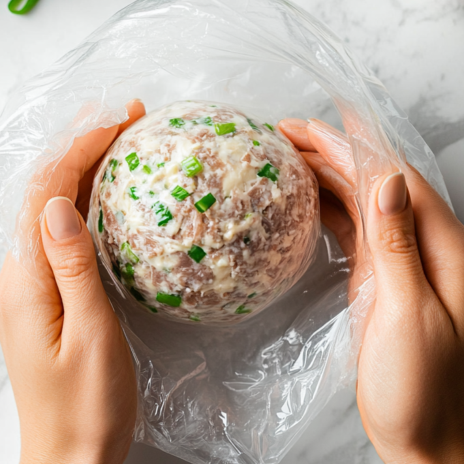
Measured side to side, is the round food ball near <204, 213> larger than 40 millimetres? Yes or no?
yes

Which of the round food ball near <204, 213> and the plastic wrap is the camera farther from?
the plastic wrap

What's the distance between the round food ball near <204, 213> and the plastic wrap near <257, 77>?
118 millimetres

